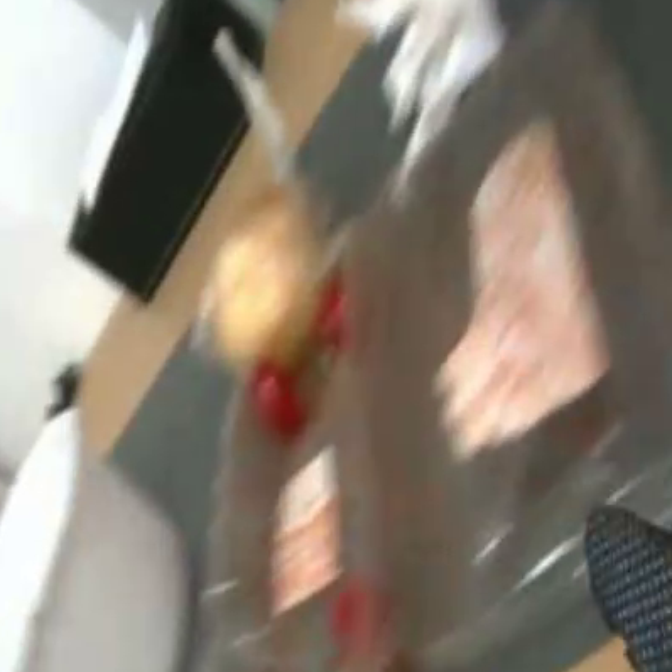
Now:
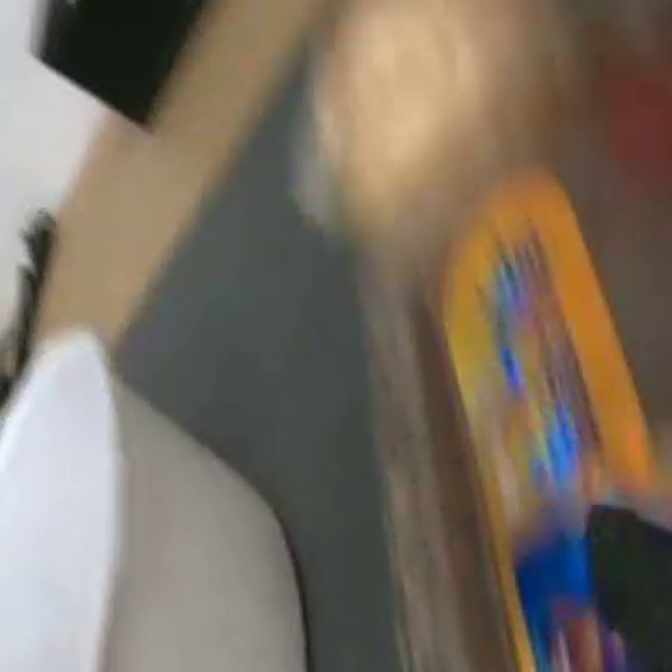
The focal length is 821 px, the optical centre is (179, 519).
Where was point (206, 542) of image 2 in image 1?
[132, 531]
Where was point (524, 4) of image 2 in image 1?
[304, 244]
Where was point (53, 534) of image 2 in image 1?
[49, 552]
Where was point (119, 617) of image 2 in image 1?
[71, 547]
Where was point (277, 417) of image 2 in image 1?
[196, 482]
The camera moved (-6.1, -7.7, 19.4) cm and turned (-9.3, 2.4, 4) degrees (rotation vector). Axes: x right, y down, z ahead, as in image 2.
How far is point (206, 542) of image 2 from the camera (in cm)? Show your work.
Same point in image 1: (132, 531)
Lens distortion: small
Corrected for the turn = (132, 531) rotated by (9.3, -2.4, -4) degrees = (93, 401)
Disparity in y = 401 - 542 = -141 px
Pixels from centre = 401 - 519 = -118 px
Depth = (focal length · move down - pixels from centre · move ahead) / disparity = (821 · (-7.7) - (-118) · 19.4) / (-141) = (-6321.7 - (-2289.2)) / (-141) = -4032.5 / (-141) = 28.6 cm
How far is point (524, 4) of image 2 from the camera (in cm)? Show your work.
Same point in image 1: (304, 244)
Lens distortion: small, but non-square pixels can throw off triangulation
Depth ≈ 23.8 cm
